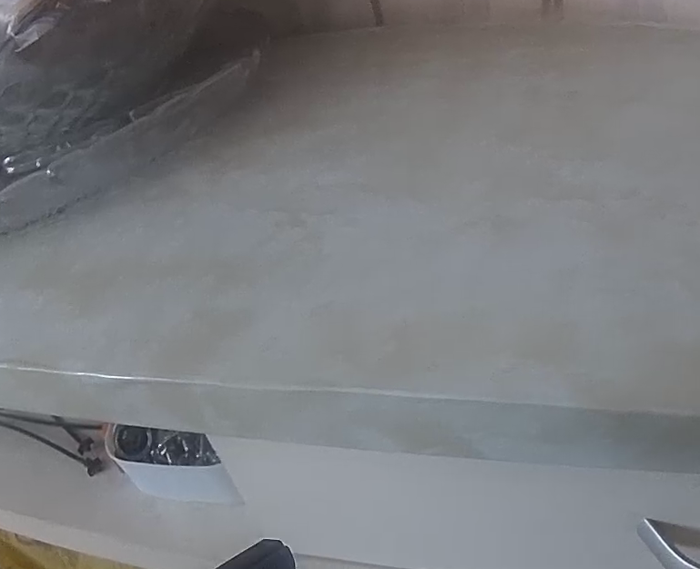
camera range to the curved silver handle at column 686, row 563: 20.1 cm
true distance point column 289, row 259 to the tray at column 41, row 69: 16.5 cm
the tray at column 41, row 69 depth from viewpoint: 29.4 cm
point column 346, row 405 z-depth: 20.3 cm
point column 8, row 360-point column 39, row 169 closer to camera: point column 8, row 360
